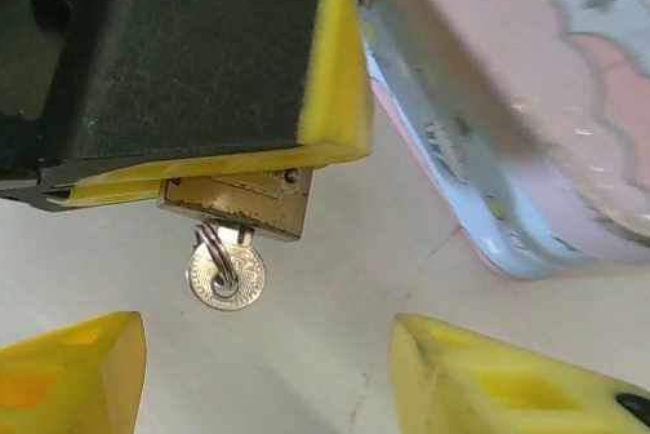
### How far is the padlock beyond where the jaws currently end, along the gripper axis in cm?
Approx. 1.6 centimetres.

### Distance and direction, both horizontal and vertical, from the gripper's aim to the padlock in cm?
0.6 centimetres left and 1.8 centimetres up.

